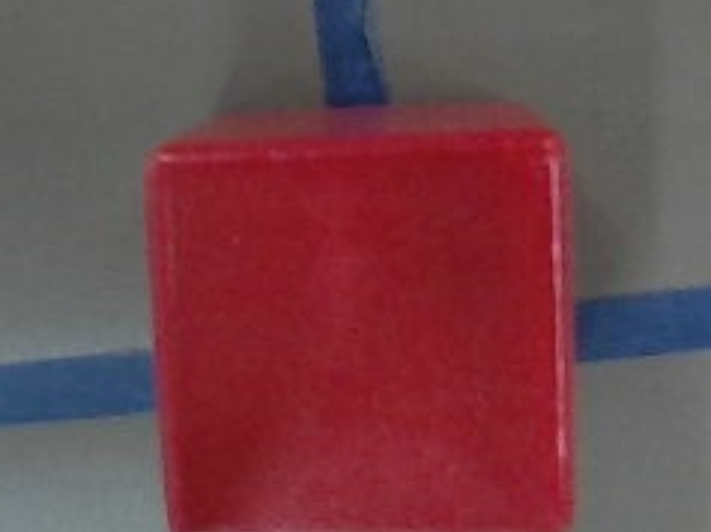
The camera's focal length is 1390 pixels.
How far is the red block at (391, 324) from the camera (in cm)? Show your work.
Actual size ~ 4.8 cm
Endpoints: (156, 333), (568, 318)
Size in the image = sqrt((568 - 156)**2 + (333 - 318)**2) = 412 px
Distance from the camera = focal length * actual size / size in the image = 1390 * 4.8 / 412 = 16.2 cm
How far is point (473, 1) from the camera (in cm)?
20.3
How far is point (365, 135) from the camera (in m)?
0.163
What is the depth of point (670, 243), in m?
0.208
